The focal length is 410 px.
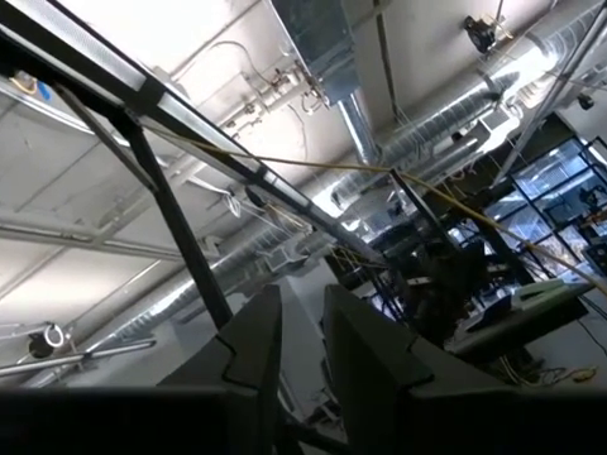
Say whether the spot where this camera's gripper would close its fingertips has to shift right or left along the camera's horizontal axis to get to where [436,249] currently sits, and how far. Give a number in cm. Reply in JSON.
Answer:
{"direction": "right", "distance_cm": 21.3}

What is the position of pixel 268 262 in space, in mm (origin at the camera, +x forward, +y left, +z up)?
(5521, 479, -470)

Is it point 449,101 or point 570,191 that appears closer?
point 449,101

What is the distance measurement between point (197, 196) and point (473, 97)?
316.7 centimetres

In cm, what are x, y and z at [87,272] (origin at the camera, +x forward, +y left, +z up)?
(420.9, 231.3, -48.2)

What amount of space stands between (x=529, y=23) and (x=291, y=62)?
2863 millimetres

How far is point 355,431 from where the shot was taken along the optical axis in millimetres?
88

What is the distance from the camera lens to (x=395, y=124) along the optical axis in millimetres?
4850

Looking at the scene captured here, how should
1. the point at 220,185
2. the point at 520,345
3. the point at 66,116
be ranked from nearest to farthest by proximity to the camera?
1. the point at 520,345
2. the point at 66,116
3. the point at 220,185

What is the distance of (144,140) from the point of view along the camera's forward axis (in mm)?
967

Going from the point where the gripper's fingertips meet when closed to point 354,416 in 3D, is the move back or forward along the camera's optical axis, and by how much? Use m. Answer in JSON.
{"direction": "back", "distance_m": 0.021}

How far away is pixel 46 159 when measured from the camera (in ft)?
9.048

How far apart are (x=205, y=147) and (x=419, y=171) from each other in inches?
161.21

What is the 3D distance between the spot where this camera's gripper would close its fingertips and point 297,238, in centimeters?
533.0

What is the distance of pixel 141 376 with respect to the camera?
17.554 ft

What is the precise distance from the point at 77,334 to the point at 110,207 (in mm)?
2573

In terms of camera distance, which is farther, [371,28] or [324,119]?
[324,119]

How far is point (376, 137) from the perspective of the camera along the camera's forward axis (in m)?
4.869

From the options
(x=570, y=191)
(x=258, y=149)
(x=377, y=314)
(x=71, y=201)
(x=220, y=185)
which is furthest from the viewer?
(x=570, y=191)

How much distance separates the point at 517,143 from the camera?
5.609 meters

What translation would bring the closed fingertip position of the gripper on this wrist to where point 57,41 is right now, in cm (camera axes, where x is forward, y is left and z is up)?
(108.9, 75.8, 59.4)

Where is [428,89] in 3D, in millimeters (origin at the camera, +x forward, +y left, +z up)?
(4628, -1356, 1519)

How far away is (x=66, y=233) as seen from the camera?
3.158m

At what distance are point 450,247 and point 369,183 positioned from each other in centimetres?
471.5

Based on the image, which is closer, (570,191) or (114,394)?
(114,394)

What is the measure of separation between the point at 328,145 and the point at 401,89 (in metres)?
0.957

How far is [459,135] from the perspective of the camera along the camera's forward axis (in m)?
5.417
